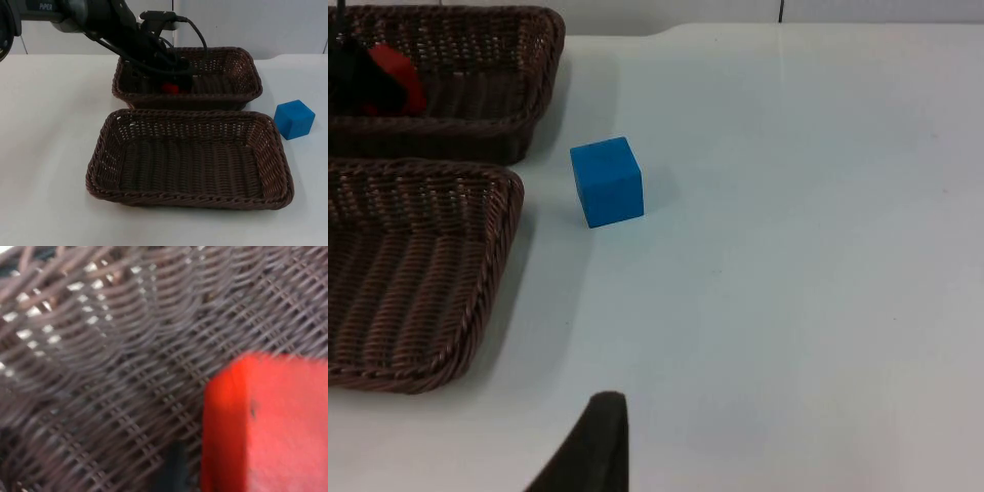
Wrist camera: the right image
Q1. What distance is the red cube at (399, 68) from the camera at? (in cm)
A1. 56.4 centimeters.

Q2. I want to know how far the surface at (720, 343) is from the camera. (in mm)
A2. 447 millimeters.

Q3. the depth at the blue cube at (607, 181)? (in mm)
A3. 491 millimeters.

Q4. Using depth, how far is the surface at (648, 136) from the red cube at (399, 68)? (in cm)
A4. 23.1 centimeters.

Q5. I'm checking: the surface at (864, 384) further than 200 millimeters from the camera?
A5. Yes.

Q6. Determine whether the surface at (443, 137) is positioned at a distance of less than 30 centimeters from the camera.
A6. No.

